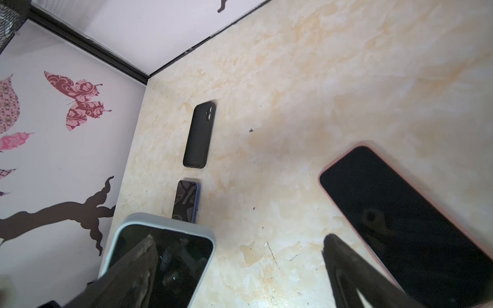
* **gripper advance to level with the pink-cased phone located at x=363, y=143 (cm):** 13.3
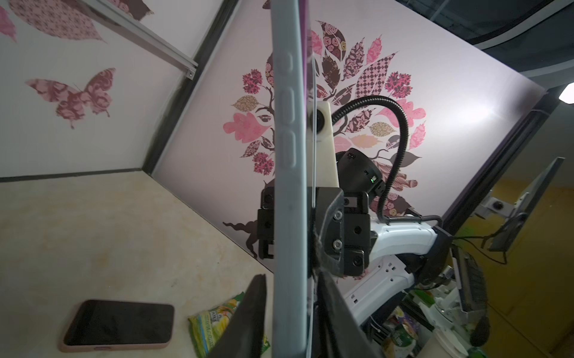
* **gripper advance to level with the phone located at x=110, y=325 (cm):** 13.1
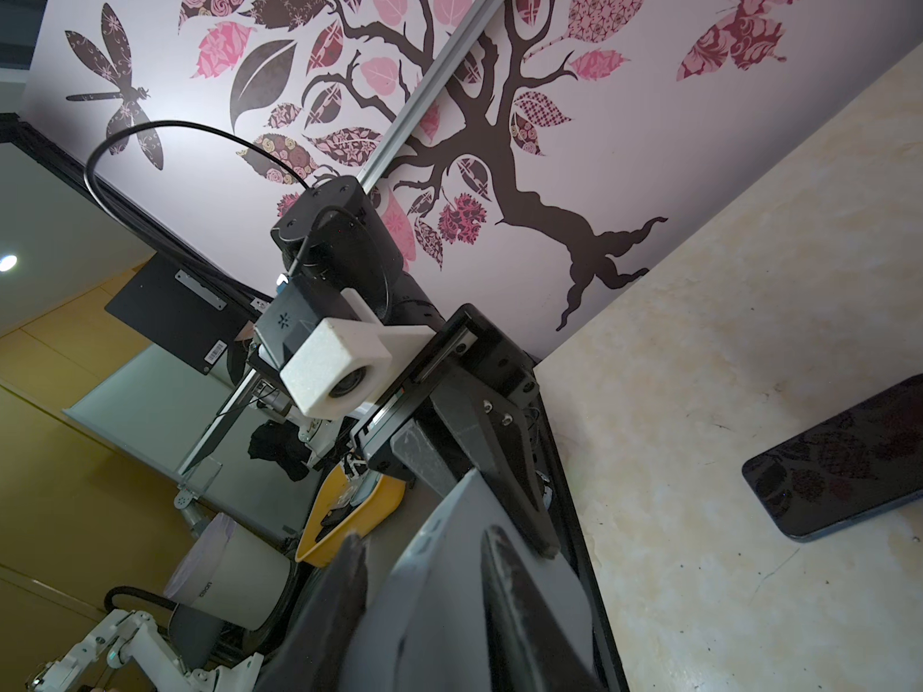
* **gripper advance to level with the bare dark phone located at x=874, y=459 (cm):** 15.1
